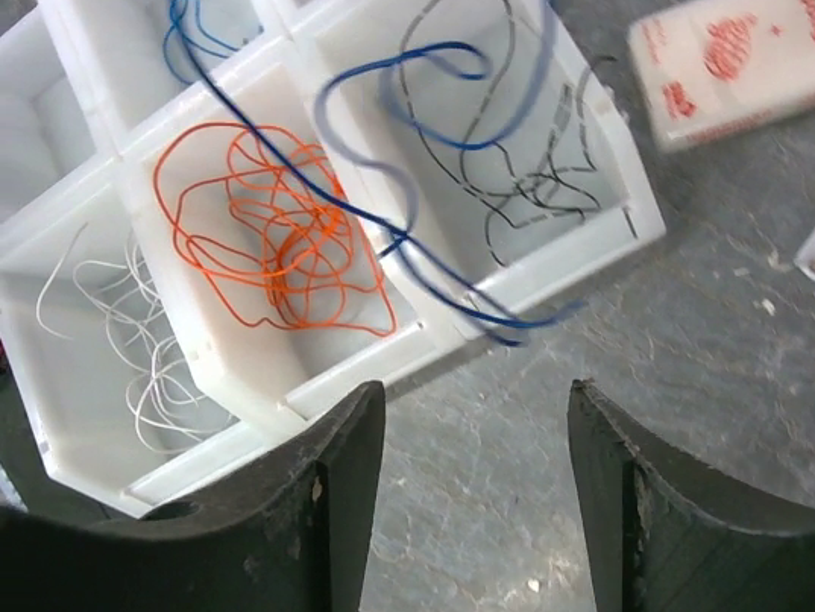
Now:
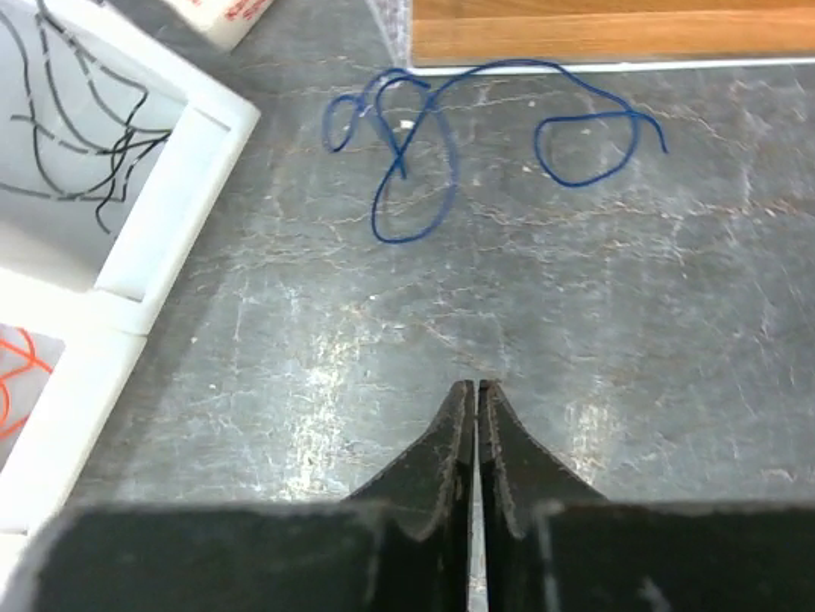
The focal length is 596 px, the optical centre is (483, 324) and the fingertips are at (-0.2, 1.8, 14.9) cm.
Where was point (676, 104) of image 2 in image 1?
out of view
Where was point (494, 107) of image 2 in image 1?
out of view
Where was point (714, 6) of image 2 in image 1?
out of view
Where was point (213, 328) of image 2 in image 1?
[510, 354]
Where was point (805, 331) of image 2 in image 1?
out of view
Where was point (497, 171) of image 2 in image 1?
out of view
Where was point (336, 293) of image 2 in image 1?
[620, 395]
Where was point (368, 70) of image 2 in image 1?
[766, 241]
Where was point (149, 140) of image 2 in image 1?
[569, 204]
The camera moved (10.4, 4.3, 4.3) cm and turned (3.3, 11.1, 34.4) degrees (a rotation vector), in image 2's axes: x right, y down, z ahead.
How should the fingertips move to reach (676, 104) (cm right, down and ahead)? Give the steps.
Same point in image 1: out of view, so can't triangulate
Depth by eye: about 28.9 cm
Right of the camera: about 9.5 cm
Down from the camera: about -10.8 cm
Offset = (right, down, depth) - fingertips = (9.5, -10.8, 28.9) - (-0.2, 1.8, 14.9) = (9.7, -12.6, 14.0) cm
Between the fingers? no
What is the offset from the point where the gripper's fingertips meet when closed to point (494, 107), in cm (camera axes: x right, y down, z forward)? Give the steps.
Same point in image 1: out of view, so can't triangulate
Depth by eye: about 29.6 cm
Right of the camera = (x - centre x) * depth / focal length = (494 - 483) * 29.6 / 596 = 0.5 cm
Down from the camera = (y - centre y) * depth / focal length = (107 - 324) * 29.6 / 596 = -10.8 cm
Offset = (right, down, depth) - fingertips = (0.5, -10.8, 29.6) - (-0.2, 1.8, 14.9) = (0.7, -12.6, 14.7) cm
Between the fingers? no
